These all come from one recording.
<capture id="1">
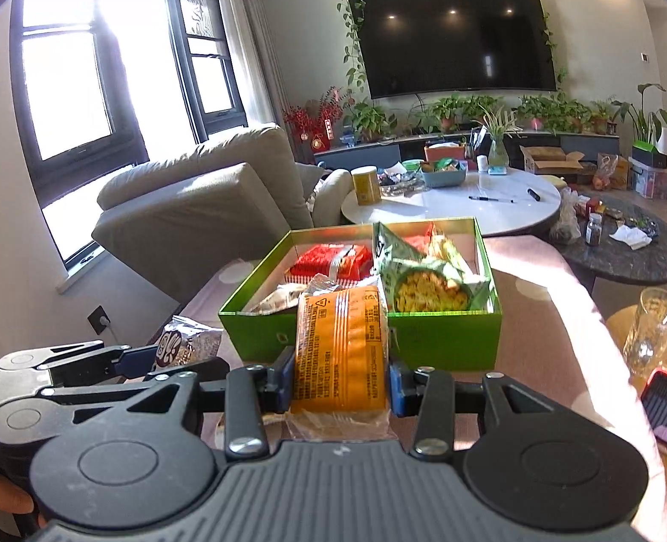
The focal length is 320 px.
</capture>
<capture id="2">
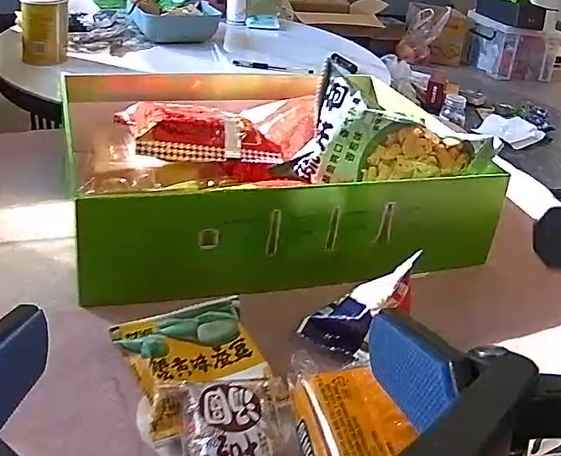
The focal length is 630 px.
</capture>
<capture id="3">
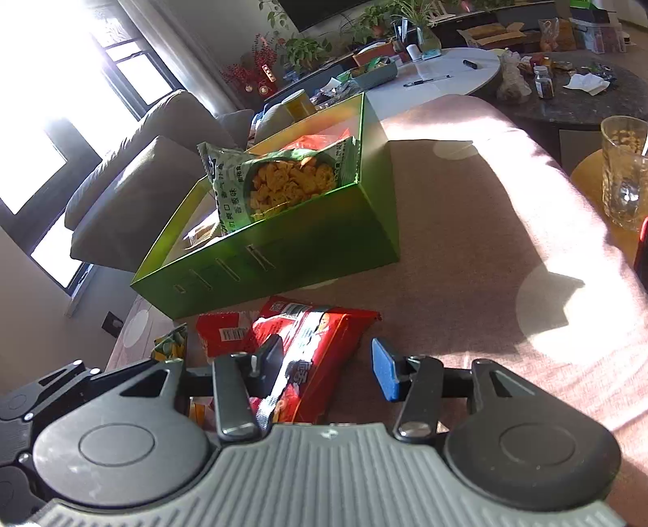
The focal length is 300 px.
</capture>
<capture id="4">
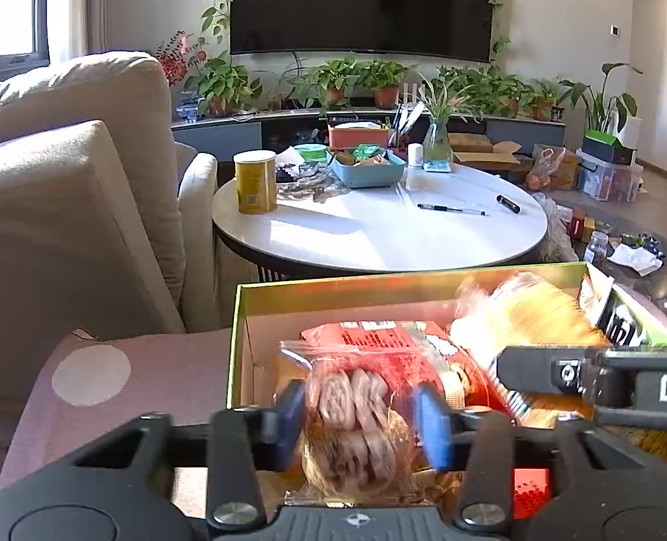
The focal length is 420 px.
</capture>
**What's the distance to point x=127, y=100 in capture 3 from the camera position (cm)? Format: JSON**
{"estimate_cm": 141.2}

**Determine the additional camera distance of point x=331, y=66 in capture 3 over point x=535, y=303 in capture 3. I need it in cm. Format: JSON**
{"estimate_cm": 177.7}

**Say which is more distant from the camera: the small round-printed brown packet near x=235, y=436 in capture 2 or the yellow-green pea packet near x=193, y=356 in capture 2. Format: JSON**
{"estimate": "yellow-green pea packet"}

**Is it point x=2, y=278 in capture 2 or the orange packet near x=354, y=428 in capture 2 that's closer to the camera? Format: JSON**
{"estimate": "orange packet near x=354, y=428 in capture 2"}

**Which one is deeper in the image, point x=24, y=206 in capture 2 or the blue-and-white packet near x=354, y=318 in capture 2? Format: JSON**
{"estimate": "point x=24, y=206 in capture 2"}

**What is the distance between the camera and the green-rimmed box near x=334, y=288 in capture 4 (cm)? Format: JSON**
{"estimate_cm": 28.1}

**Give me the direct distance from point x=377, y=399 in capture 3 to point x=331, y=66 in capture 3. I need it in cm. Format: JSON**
{"estimate_cm": 238.3}

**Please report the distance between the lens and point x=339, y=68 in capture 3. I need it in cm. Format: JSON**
{"estimate_cm": 192.1}

